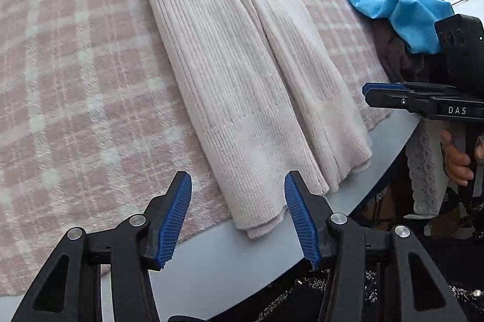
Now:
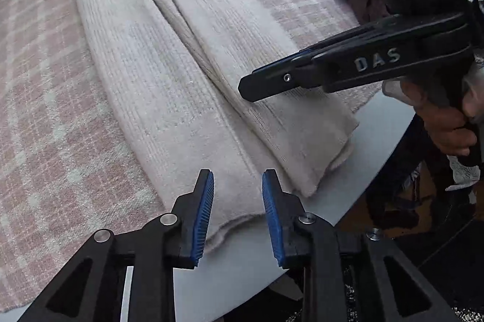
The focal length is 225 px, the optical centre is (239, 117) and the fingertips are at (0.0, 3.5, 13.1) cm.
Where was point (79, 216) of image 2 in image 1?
[111, 201]
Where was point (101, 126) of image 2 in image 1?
[150, 105]
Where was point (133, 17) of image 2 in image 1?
out of view
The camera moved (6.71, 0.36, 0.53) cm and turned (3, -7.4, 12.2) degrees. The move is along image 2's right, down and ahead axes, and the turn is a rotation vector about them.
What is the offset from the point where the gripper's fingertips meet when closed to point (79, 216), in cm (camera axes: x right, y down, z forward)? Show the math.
In image 1: (111, 201)
Lens distortion: too large to triangulate
Estimated depth ≈ 12.7 cm
Right of the camera ≈ -12.3 cm
Down from the camera ≈ 7.6 cm
From the fingertips = (right, down, depth) − fingertips = (-12.3, 7.6, 12.7) − (0.0, 3.5, 13.1) = (-12.3, 4.1, -0.4) cm
Between the fingers? no
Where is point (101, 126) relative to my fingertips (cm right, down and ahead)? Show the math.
In image 1: (150, 105)
Lens distortion: too large to triangulate
Estimated depth ≈ 15.6 cm
Right of the camera ≈ -11.1 cm
Down from the camera ≈ 0.8 cm
From the fingertips = (right, down, depth) − fingertips = (-11.1, 0.8, 15.6) − (0.0, 3.5, 13.1) = (-11.1, -2.7, 2.5) cm
Between the fingers? no
